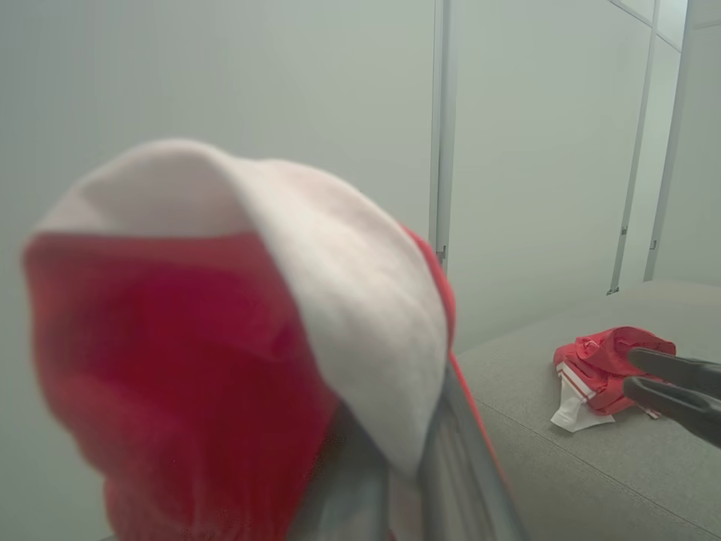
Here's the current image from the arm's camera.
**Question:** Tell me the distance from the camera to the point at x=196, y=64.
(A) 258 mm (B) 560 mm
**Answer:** (B) 560 mm

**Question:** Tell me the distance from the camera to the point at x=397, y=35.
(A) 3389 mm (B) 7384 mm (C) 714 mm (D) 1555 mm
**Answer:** (C) 714 mm

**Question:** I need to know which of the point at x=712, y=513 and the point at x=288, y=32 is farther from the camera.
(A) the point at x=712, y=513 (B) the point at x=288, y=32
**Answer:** (B) the point at x=288, y=32

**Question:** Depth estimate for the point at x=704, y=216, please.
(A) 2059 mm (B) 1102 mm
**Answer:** (B) 1102 mm

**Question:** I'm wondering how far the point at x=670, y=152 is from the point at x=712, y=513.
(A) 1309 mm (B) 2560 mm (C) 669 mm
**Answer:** (A) 1309 mm

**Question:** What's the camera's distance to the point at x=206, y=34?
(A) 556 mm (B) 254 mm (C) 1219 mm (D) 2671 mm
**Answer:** (A) 556 mm

